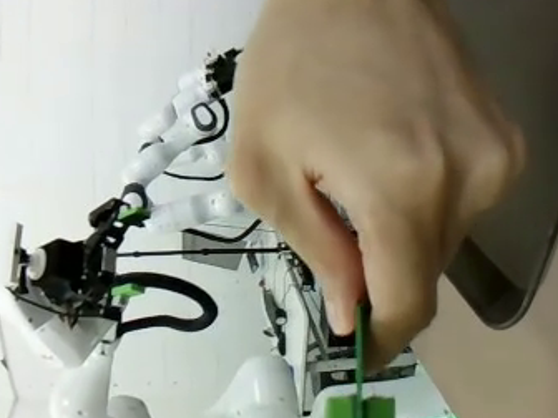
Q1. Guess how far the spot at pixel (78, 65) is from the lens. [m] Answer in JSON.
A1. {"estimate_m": 3.24}

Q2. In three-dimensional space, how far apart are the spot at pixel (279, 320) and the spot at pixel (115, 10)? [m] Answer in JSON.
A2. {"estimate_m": 1.94}

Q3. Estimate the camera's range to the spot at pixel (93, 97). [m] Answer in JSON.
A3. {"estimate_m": 3.31}

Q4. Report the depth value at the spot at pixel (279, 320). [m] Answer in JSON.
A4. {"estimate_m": 2.64}

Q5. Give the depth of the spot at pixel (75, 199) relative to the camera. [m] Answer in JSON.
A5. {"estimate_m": 3.51}

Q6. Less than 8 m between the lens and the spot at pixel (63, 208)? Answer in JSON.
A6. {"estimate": true}

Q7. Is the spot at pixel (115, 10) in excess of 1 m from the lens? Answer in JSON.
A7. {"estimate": true}

